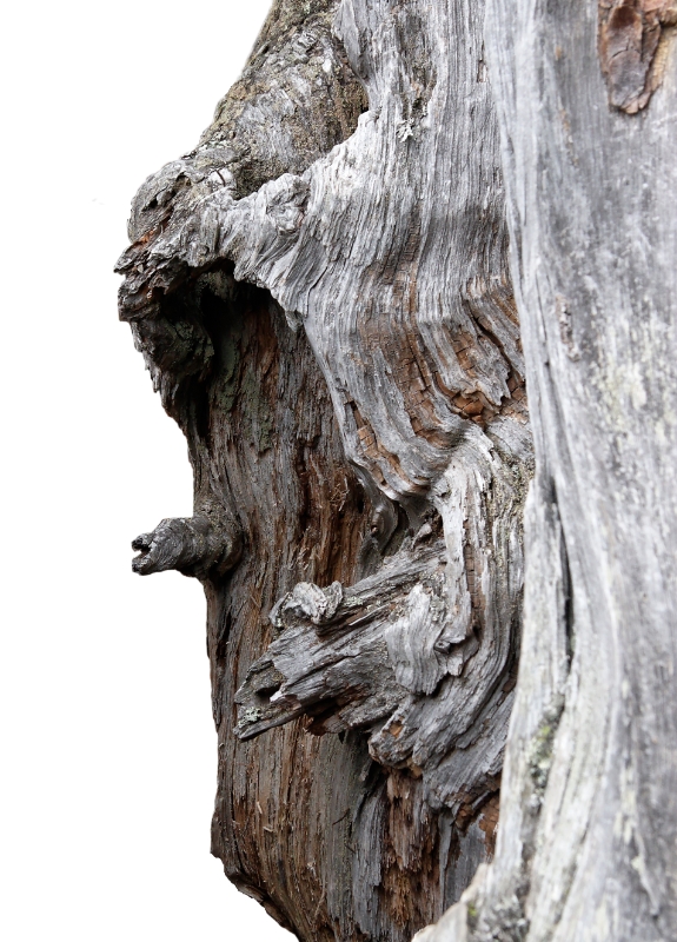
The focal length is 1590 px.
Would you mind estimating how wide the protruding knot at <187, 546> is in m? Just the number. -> 0.05
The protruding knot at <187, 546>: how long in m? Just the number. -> 0.10
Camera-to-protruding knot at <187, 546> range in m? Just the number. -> 1.47
